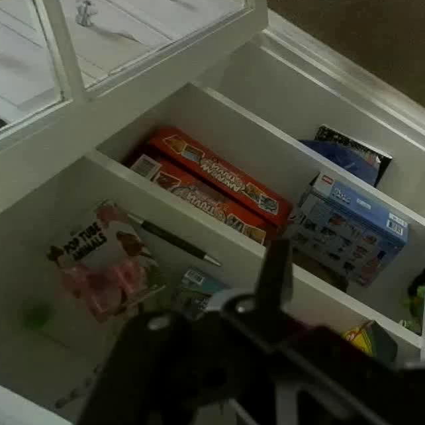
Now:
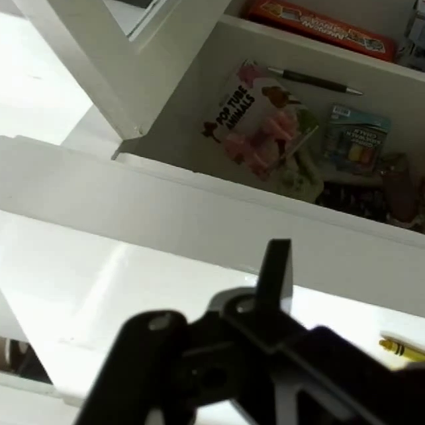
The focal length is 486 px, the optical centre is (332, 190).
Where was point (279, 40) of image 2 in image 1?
[144, 192]
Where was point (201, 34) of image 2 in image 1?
[37, 178]
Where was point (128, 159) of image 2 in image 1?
out of view
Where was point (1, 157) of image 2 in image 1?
out of view
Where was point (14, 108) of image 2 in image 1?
out of view
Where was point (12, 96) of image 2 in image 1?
out of view
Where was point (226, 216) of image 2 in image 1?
out of view
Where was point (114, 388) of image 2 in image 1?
on the gripper
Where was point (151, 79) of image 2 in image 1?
out of view
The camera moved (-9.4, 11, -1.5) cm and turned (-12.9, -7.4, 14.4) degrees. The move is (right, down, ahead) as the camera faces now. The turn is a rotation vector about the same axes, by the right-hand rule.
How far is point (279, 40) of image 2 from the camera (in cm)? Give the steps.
In image 1: (144, 192)
Lens distortion: small
Without the rotation = (144, 192) rotated by (12.9, 7.4, -14.4) degrees = (203, 122)
Parallax in y = 122 - 40 = 82 px
Pixels from centre = 122 - 190 = -68 px
Depth = (focal length * move down - pixels from centre * move ahead) / parallax = (486 * 11 - (-68) * (-1.5)) / 82 = (5346 - 102) / 82 = 5244 / 82 = 64.0 cm
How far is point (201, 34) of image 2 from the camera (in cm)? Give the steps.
In image 1: (37, 178)
Lens distortion: small
Without the rotation = (37, 178) rotated by (12.9, 7.4, -14.4) degrees = (106, 135)
Parallax in y = 135 - 34 = 101 px
Pixels from centre = 135 - 190 = -55 px
Depth = (focal length * move down - pixels from centre * move ahead) / parallax = (486 * 11 - (-55) * (-1.5)) / 101 = (5346 - 82.5) / 101 = 5263.5 / 101 = 52.1 cm
